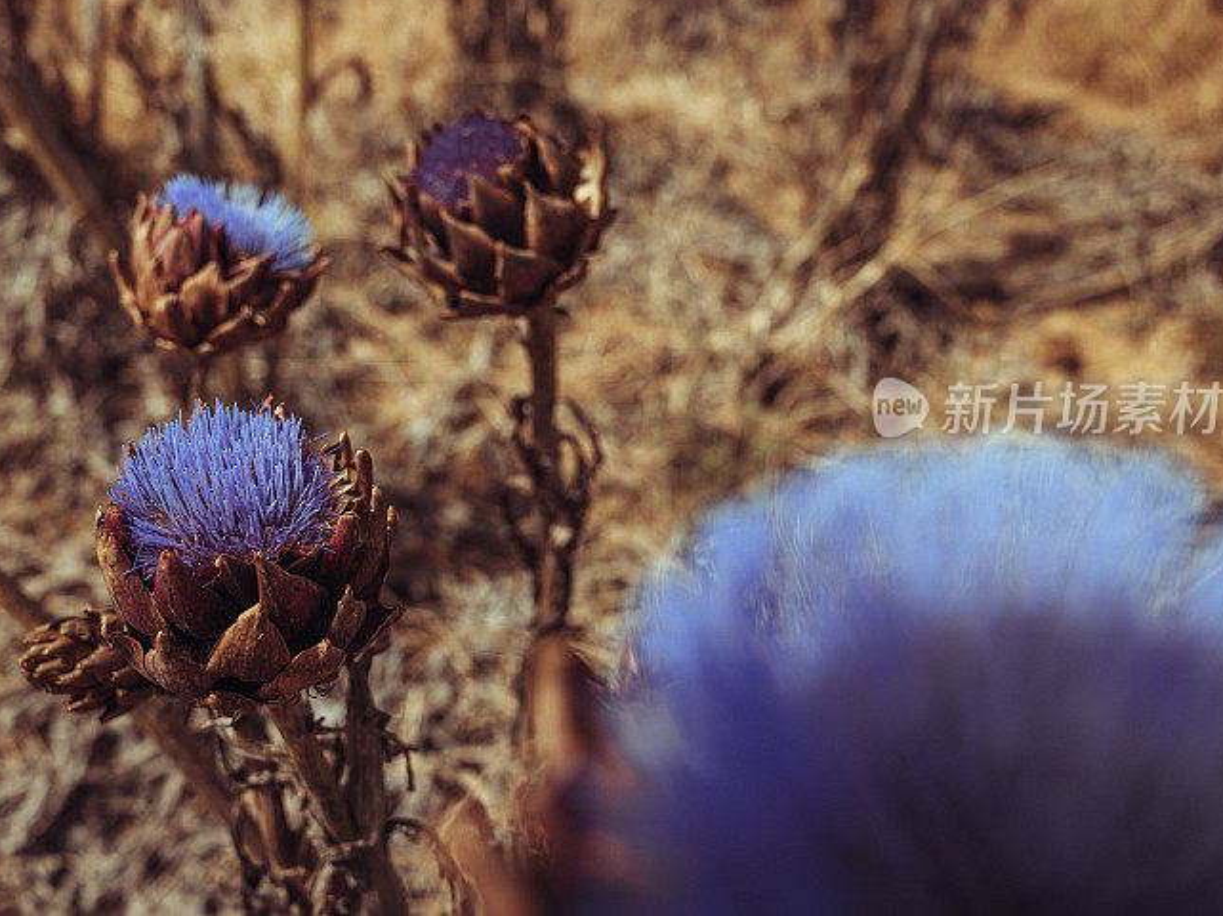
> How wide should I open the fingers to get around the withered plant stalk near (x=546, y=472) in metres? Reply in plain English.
About 0.014 metres, judging by the image.
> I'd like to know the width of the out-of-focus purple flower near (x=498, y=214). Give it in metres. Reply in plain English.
Looks like 0.095 metres.
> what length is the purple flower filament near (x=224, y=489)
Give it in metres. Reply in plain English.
Roughly 0.073 metres at its longest.
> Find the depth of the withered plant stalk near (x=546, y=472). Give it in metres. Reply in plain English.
Looks like 0.605 metres.
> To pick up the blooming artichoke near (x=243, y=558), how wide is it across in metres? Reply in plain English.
Somewhere near 0.100 metres.
